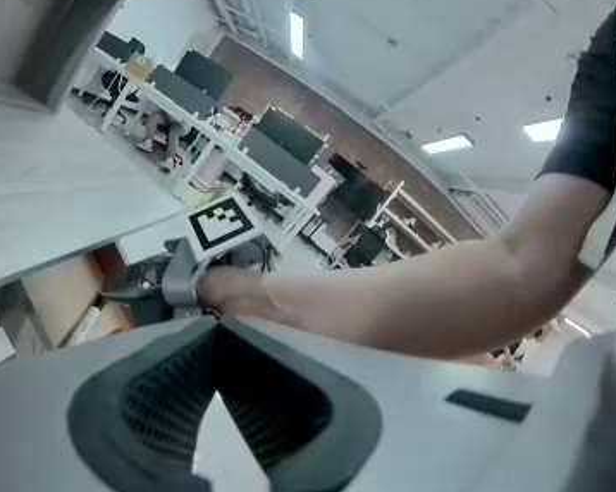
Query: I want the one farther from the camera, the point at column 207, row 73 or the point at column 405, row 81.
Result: The point at column 405, row 81.
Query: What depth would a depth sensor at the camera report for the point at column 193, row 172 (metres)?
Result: 2.01m.
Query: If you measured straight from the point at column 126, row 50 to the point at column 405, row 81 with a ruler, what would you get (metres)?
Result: 3.35m.
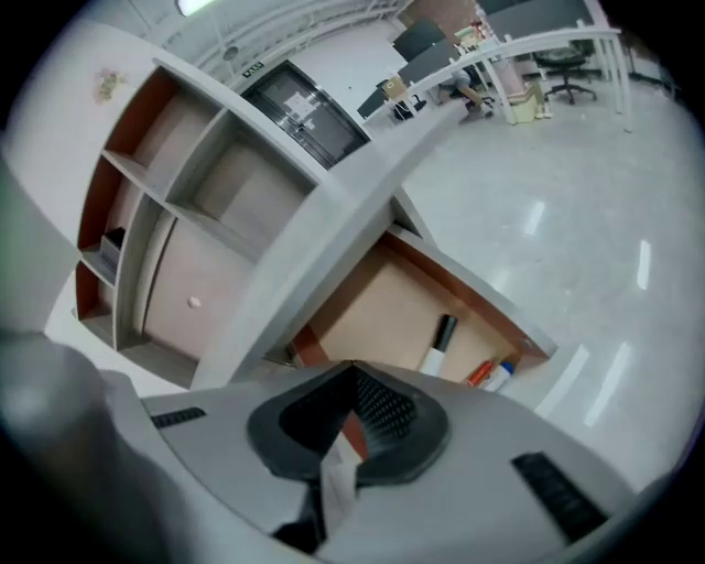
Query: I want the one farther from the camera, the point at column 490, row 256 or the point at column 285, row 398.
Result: The point at column 490, row 256.
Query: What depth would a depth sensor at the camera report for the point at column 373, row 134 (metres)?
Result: 2.25m.
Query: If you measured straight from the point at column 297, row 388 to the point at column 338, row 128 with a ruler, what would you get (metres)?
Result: 3.41m.
